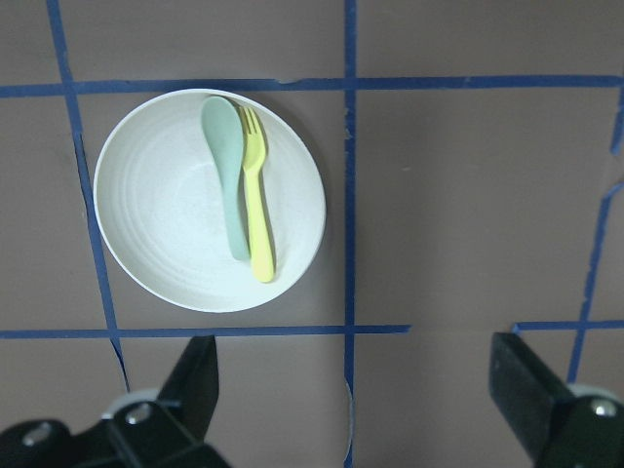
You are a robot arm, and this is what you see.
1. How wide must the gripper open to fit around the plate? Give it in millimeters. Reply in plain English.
The span of the plate from edge to edge is 198 millimeters.
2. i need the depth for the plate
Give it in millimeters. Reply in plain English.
Measured from the camera, the plate is 414 millimeters away.
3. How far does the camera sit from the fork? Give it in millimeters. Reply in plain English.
The distance between the lens and the fork is 421 millimeters.
